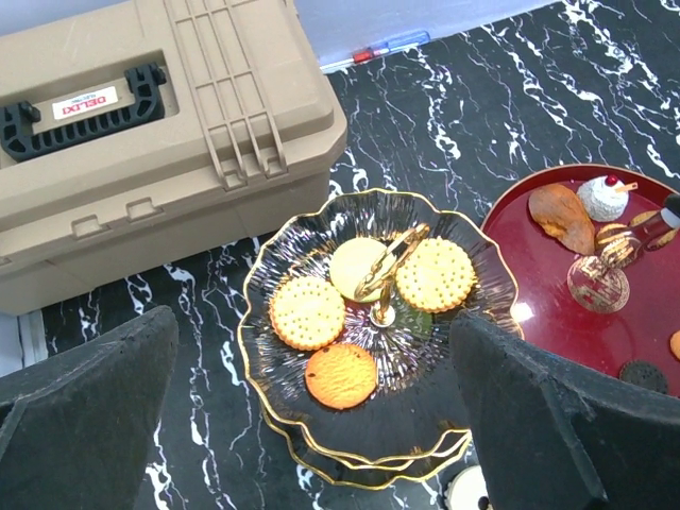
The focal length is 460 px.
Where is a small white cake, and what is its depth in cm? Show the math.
Position in the image: (604, 201)
Endpoints: (594, 178), (616, 218)
Span in pixels = √((616 − 594)² + (218 − 178)²) = 46 px
Real span ≈ 5.5 cm
Distance = focal length × real span ÷ span in pixels = 460 × 5.5 ÷ 46 = 55.0 cm
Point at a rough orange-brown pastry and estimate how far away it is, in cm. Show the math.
Position in the image: (560, 217)
Endpoints: (536, 189), (594, 247)
Span in pixels = √((594 − 536)² + (247 − 189)²) = 82 px
Real span ≈ 9.6 cm
Distance = focal length × real span ÷ span in pixels = 460 × 9.6 ÷ 82 = 53.9 cm
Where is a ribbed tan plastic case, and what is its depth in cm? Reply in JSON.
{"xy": [6, 234], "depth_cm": 38.9}
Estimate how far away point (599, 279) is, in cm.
53.9
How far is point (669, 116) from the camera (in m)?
0.621
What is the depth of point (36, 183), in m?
0.373
